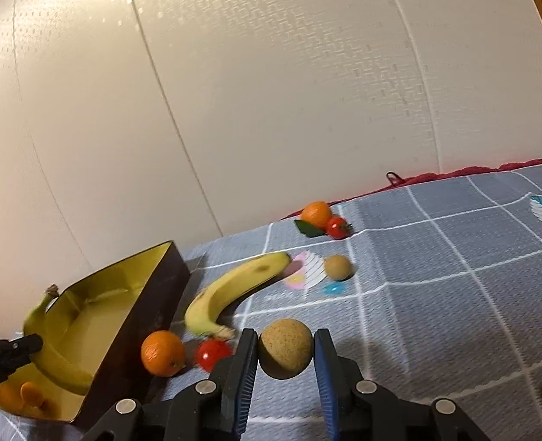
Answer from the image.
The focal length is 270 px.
Query: Okay, the round tan fruit at pixel (285, 348) versus the tray at pixel (152, 296): which one's closer to the camera? Tell me briefly.
Result: Closer: the round tan fruit
Query: Say the depth of point (171, 290). Tell me briefly.
Result: Close to 29.5cm.
Query: Say the depth of the leaf at pixel (310, 229). Tell me briefly.
Result: Somewhere near 32.5cm.
Query: Checking: how far is point (106, 199) from my camera right now? Tell me briefly.
Result: Maybe 48.7cm.
Query: The small brown fruit at pixel (337, 266) and the red tomato at pixel (213, 352): which of them is farther from the lens? Tell me briefly.
Result: Probably the small brown fruit.
